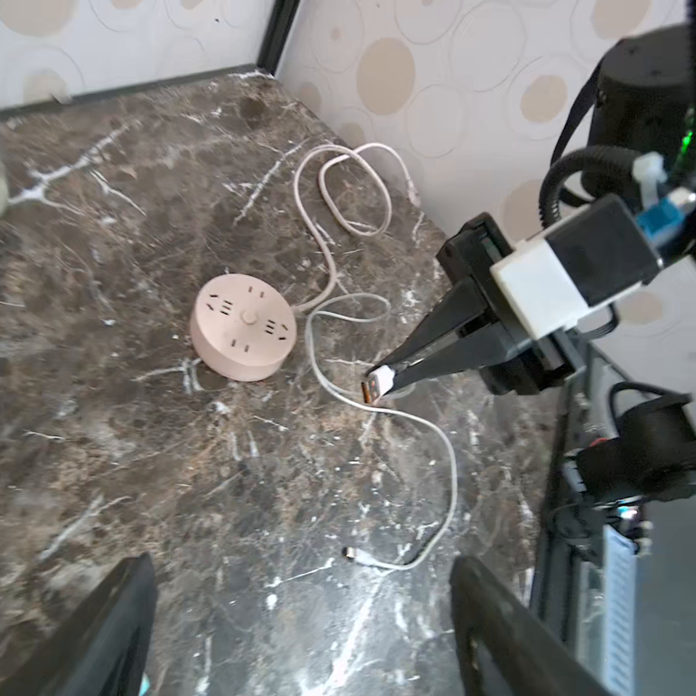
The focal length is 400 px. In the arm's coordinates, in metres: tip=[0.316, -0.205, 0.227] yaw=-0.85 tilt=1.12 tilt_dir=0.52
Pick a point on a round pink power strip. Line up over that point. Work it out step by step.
Round pink power strip: at (244, 326)
Spot straight below the gripper: (170, 618)
Gap right in the picture: about 0.024 m
Gap up in the picture: about 0.216 m
Picture right, in the arm's axes = (cos(yaw), sin(yaw)) = (cos(-0.85), sin(-0.85)) = (0.660, -0.751)
Picture up, in the arm's axes = (-sin(yaw), cos(yaw)) = (0.751, 0.660)
Move = gap right * picture right + gap up * picture up = 0.024 * (0.660, -0.751) + 0.216 * (0.751, 0.660) = (0.178, 0.125) m
Target = tip + move = (0.316, -0.205) + (0.178, 0.125) = (0.494, -0.080) m
Length of the move = sqrt(0.178^2 + 0.125^2) = 0.218 m
Lined up before the move (within 0.02 m)? 0.218 >= 0.02, so no
